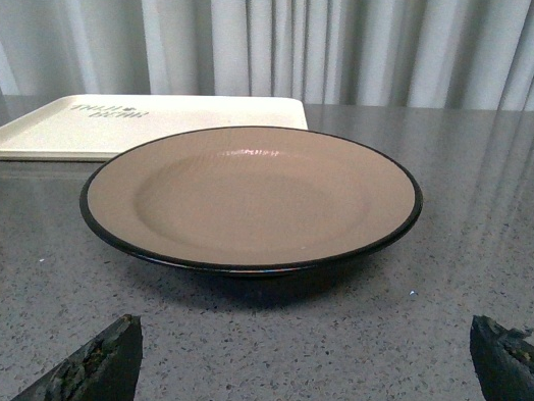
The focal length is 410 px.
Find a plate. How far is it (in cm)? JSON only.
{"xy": [237, 200], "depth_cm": 32.0}
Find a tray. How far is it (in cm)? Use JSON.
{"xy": [91, 127], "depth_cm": 55.3}
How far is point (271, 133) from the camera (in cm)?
36.6
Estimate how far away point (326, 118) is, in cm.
61.2
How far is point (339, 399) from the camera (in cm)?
18.8
